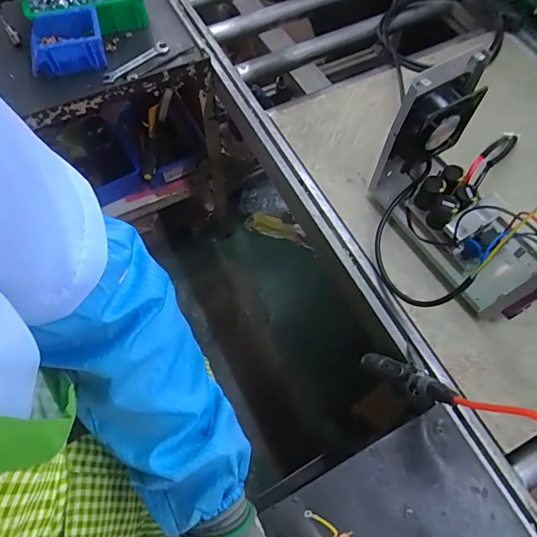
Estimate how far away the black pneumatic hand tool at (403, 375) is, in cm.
58.6
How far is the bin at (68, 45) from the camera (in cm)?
84.0
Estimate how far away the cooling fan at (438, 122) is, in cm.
62.6
